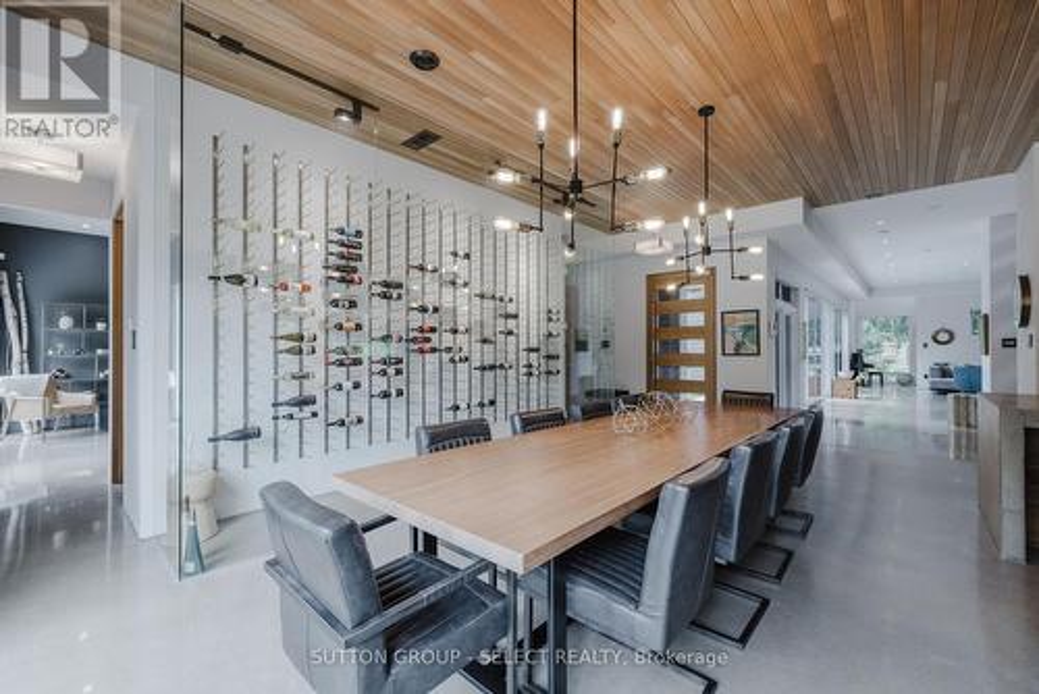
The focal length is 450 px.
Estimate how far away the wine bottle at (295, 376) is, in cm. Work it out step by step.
Opposite edges: (280, 376), (313, 376)
Physical size ≈ 27.6 cm
Apparent size = 313 - 280 = 33 px
Depth = focal length × physical size / apparent size = 450 × 27.6 / 33 = 376.4 cm
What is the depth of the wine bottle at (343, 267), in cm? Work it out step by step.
Opposite edges: (323, 266), (359, 271)
Physical size ≈ 32.4 cm
Apparent size = √((359 - 323)² + (271 - 266)²) = 36 px
Depth = focal length × physical size / apparent size = 450 × 32.4 / 36 = 405.0 cm
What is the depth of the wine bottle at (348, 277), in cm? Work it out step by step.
Opposite edges: (329, 278), (363, 279)
Physical size ≈ 30.6 cm
Apparent size = √((363 - 329)² + (279 - 278)²) = 34 px
Depth = focal length × physical size / apparent size = 450 × 30.6 / 34 = 405.0 cm
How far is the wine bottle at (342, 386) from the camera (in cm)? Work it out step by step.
Opposite edges: (327, 388), (362, 384)
Physical size ≈ 32.0 cm
Apparent size = √((362 - 327)² + (388 - 384)²) = 35 px
Depth = focal length × physical size / apparent size = 450 × 32.0 / 35 = 411.4 cm
